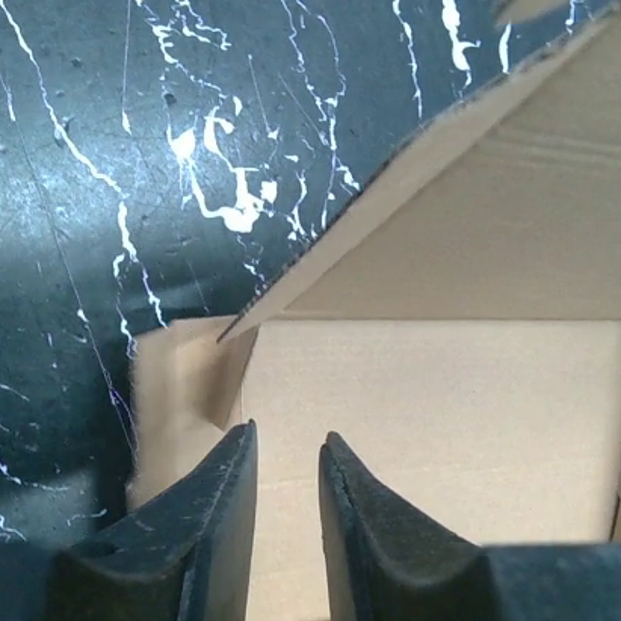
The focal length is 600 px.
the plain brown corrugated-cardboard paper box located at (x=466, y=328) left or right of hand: right
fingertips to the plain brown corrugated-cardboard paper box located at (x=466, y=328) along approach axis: 8.9 cm
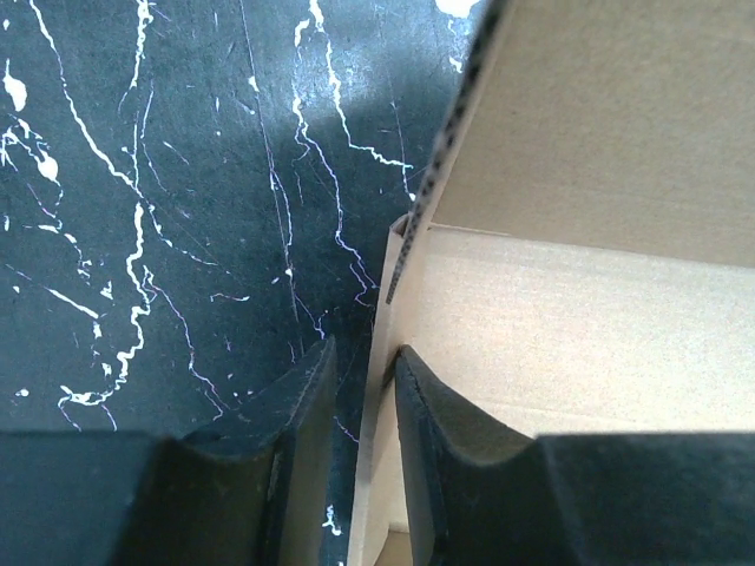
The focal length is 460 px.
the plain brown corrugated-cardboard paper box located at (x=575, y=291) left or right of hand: right
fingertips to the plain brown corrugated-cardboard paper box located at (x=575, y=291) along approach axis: 1.9 cm
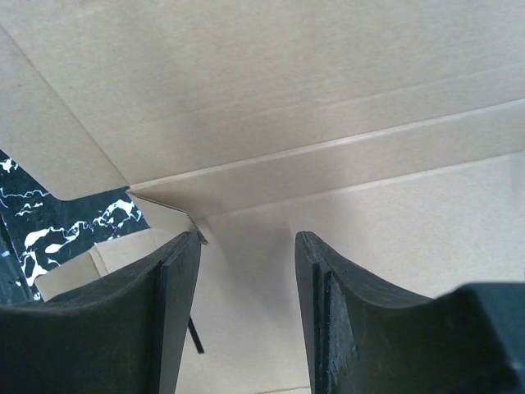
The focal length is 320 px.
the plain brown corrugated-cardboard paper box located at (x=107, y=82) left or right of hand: left
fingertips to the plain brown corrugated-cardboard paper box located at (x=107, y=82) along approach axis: 2.7 cm
